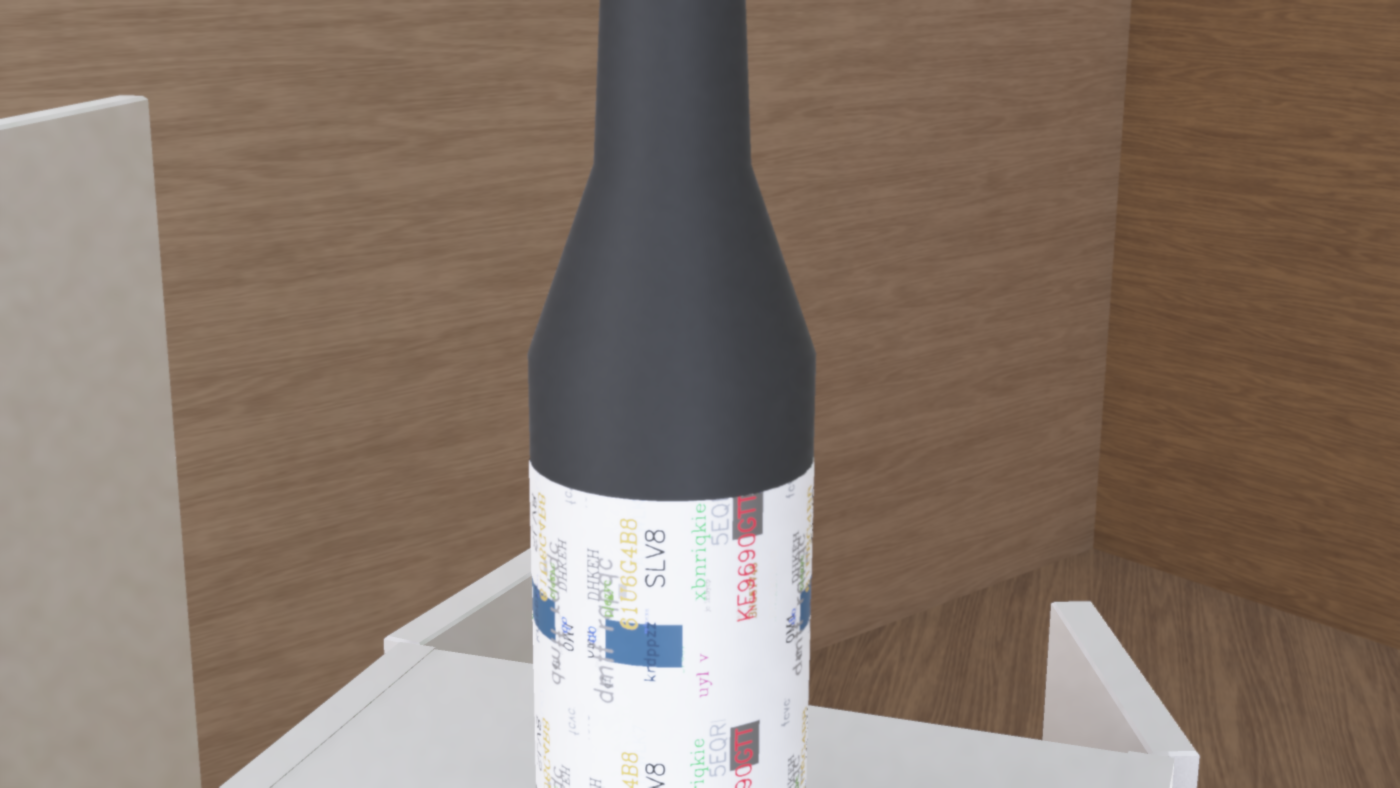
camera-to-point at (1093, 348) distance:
4.22 metres
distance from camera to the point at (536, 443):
0.36 metres
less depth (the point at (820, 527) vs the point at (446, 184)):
The point at (446, 184)
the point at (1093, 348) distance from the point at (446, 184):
1.89 metres
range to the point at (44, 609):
1.84 metres
